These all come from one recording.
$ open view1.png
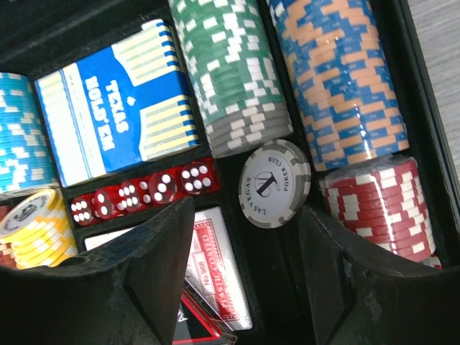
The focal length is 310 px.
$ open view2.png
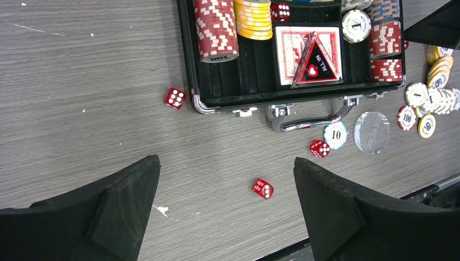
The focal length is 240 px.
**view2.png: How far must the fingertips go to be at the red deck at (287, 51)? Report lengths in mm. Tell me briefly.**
The straight-line distance between the gripper tips and the red deck at (287, 51) is 174mm.

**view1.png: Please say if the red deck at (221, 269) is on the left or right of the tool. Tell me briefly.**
The lateral correction needed for the red deck at (221, 269) is to the left.

